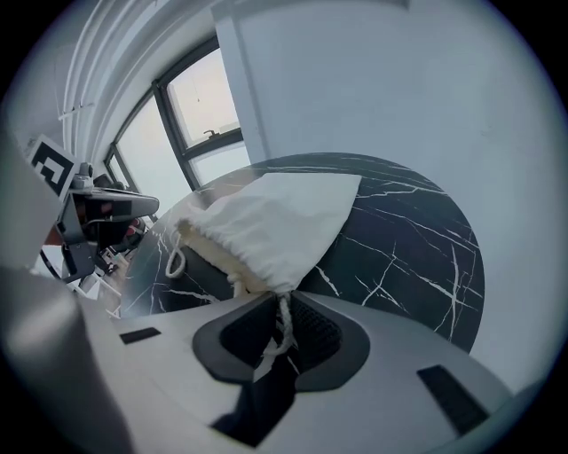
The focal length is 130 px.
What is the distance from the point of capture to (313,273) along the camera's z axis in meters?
0.129

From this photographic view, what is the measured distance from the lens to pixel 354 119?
0.527 meters

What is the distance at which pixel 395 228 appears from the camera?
0.147 meters

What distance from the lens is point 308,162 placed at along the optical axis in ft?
1.494

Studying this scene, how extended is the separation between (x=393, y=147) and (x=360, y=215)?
0.744m

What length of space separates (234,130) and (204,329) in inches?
50.13

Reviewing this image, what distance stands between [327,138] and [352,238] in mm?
696

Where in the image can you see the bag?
[265, 222]

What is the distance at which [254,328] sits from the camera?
71mm

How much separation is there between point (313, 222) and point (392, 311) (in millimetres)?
124

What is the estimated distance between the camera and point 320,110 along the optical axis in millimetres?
542

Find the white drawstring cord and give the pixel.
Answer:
(286, 324)

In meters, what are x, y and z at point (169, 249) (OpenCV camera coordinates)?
(-0.211, 0.045, 0.201)

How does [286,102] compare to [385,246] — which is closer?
[385,246]

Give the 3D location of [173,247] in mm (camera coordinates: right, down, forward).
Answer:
(-198, 41, 200)

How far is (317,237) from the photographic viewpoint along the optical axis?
0.152 meters

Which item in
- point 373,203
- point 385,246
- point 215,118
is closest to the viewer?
point 385,246

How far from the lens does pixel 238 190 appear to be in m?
0.360

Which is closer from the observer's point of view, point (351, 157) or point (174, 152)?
point (351, 157)
